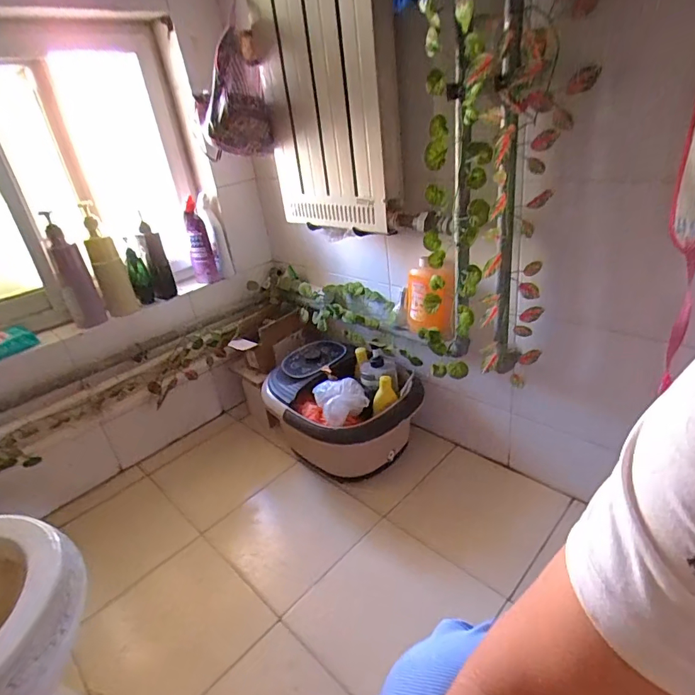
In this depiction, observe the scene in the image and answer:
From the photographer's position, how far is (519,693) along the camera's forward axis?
241 millimetres

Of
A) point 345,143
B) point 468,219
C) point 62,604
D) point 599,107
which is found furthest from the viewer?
point 345,143

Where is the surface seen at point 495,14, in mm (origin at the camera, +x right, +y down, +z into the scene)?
(221, -495, 674)

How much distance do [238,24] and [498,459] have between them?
3.977 ft

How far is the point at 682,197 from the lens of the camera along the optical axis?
60.1 centimetres

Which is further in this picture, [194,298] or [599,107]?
[194,298]

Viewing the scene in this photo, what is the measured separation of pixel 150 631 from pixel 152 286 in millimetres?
811

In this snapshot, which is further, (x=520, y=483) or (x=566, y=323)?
(x=520, y=483)

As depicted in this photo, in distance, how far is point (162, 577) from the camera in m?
0.97

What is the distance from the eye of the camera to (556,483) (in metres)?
1.02

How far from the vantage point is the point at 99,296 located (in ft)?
3.73

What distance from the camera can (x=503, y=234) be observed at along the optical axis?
759 mm

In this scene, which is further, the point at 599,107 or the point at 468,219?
the point at 468,219

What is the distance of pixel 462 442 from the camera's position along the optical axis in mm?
1167

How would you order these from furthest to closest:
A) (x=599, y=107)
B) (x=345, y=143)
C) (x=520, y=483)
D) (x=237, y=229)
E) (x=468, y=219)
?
(x=237, y=229) > (x=520, y=483) > (x=345, y=143) > (x=468, y=219) > (x=599, y=107)

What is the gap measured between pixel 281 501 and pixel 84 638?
46.7 centimetres

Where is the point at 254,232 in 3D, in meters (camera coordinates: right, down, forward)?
(-0.305, -0.377, 1.486)

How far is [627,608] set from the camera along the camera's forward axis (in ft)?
0.66

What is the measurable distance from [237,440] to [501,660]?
118.8 cm

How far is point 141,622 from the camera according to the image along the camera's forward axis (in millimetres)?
912

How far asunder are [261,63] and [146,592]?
1.16 meters

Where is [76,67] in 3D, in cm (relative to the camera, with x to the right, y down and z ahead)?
(-70.2, -72.5, 117.4)

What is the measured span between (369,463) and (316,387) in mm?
233
